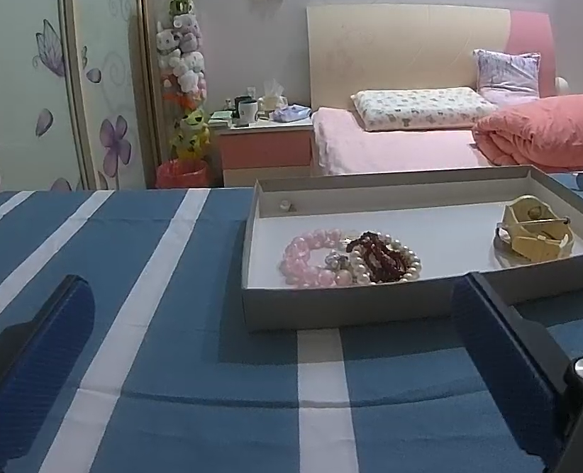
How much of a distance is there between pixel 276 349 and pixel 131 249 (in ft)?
0.65

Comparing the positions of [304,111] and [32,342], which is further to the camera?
[304,111]

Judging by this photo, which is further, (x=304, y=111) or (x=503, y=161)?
(x=304, y=111)

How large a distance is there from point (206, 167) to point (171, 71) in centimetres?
52.0

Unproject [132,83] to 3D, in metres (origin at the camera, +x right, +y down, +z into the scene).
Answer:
(-0.798, -0.745, 1.973)

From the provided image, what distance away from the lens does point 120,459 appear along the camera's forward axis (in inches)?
7.59

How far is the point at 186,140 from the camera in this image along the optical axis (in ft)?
6.99

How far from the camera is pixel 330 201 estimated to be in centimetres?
46.0

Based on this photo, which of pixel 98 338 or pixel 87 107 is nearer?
pixel 98 338

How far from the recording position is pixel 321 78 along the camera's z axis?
7.067 feet

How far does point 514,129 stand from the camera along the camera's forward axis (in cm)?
127.8

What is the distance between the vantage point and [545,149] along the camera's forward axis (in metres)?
1.13

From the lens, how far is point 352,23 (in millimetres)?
2043

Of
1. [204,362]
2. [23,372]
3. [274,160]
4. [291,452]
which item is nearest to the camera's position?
[23,372]

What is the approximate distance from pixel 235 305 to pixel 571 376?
27.1 centimetres

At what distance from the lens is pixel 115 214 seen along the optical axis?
0.47m

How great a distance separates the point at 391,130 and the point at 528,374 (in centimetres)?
188.4

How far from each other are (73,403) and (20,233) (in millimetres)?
283

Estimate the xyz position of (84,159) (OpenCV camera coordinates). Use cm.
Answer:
(-78.8, -27.3, 151.0)

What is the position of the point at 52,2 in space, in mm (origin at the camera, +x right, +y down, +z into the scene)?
(-838, -781, 1186)

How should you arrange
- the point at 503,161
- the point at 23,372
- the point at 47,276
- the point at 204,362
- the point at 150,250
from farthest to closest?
the point at 503,161 > the point at 150,250 > the point at 47,276 > the point at 204,362 > the point at 23,372

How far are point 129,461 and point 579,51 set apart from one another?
2979 millimetres

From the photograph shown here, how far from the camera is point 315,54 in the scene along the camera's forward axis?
2107 millimetres
